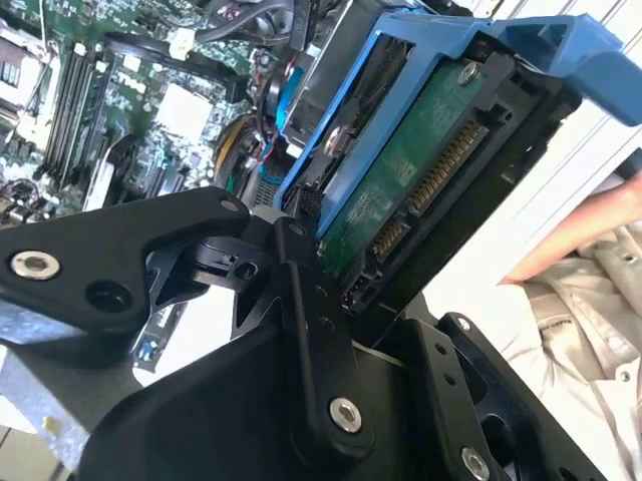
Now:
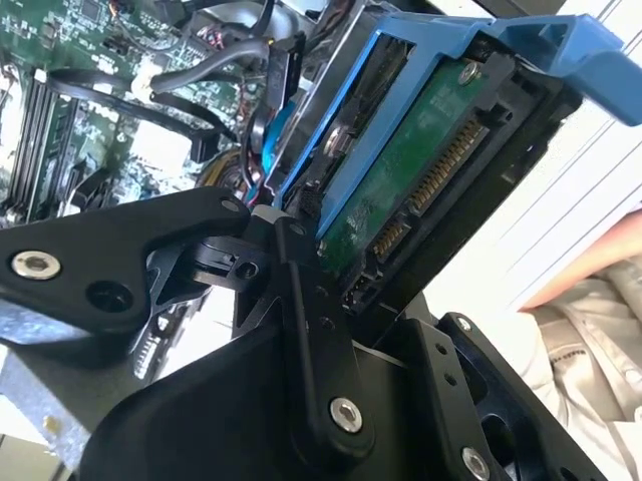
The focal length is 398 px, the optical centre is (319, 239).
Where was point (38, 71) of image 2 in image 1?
[78, 45]
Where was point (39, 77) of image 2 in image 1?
[79, 50]
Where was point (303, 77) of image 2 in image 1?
[313, 44]
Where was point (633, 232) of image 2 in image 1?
[614, 207]
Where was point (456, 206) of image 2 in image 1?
on the gripper
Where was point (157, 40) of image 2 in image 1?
[182, 18]
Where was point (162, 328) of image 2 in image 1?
hidden
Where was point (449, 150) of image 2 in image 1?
on the gripper
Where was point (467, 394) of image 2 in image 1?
on the gripper
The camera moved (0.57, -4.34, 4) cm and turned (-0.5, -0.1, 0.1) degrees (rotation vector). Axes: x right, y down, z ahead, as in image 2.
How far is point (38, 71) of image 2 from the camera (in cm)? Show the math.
Same point in image 1: (78, 45)
Lens distortion: small
Corrected for the turn = (78, 45) rotated by (0.5, 0.1, -0.1) degrees = (78, 41)
Parallax in x = 78 - 38 = 40 px
Pixels from centre = 78 - 319 = -241 px
Depth = (focal length * move right - pixels from centre * move ahead) / parallax = (398 * 0.57 - (-241) * 4) / 40 = (226.86 - (-964)) / 40 = 1190.86 / 40 = 29.8 cm
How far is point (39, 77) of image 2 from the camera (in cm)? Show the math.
Same point in image 1: (79, 50)
Lens distortion: small
Corrected for the turn = (79, 50) rotated by (0.5, 0.1, -0.1) degrees = (79, 46)
Parallax in x = 79 - 39 = 40 px
Pixels from centre = 79 - 319 = -240 px
Depth = (focal length * move right - pixels from centre * move ahead) / parallax = (398 * 0.57 - (-240) * 4) / 40 = (226.86 - (-960)) / 40 = 1186.86 / 40 = 29.7 cm
